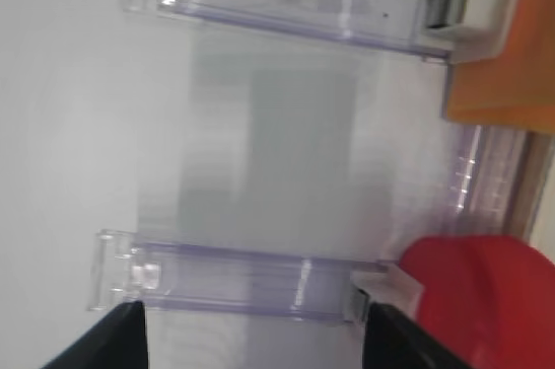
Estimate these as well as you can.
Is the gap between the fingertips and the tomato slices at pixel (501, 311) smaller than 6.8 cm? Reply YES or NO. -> NO
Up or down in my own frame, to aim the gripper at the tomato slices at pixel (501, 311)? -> down
